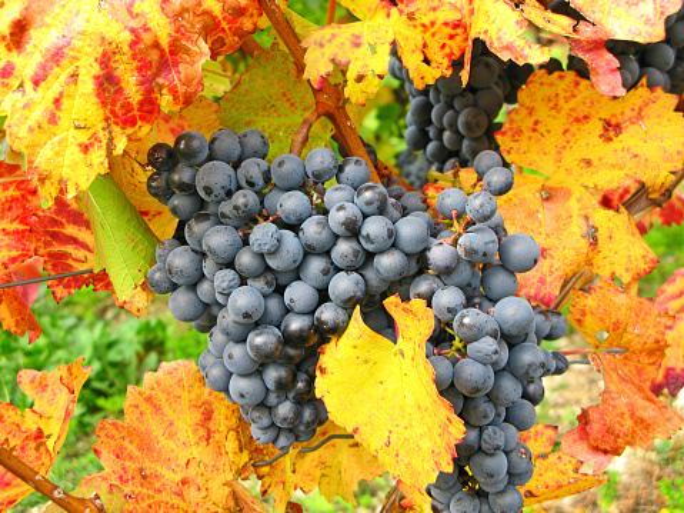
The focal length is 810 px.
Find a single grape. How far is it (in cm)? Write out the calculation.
Pixel: (519, 253)
Endpoints: (501, 245), (537, 260)
Apparent size = √((537 − 501)² + (260 − 245)²) = 39 px
Physical size ≈ 1.4 cm
Distance = focal length × physical size / apparent size = 810 × 1.4 / 39 = 29.1 cm
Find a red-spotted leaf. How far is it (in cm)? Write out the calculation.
Pixel: (390, 395)
Endpoints: (356, 309), (427, 483)
Apparent size = √((427 − 356)² + (483 − 309)²) = 188 px
Physical size ≈ 6.3 cm
Distance = focal length × physical size / apparent size = 810 × 6.3 / 188 = 27.1 cm
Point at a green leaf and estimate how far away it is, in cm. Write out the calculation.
Pixel: (119, 236)
Endpoints: (102, 175), (134, 290)
Apparent size = √((134 − 102)² + (290 − 175)²) = 119 px
Physical size ≈ 4.5 cm
Distance = focal length × physical size / apparent size = 810 × 4.5 / 119 = 30.6 cm
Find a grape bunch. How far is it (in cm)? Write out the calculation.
Pixel: (459, 110)
Endpoints: (403, 169), (506, 63)
Apparent size = √((506 − 403)² + (169 − 63)²) = 148 px
Physical size ≈ 7.5 cm
Distance = focal length × physical size / apparent size = 810 × 7.5 / 148 = 41.0 cm
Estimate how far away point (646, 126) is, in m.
0.35
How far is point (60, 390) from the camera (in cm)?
33.5
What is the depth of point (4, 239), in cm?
34.9
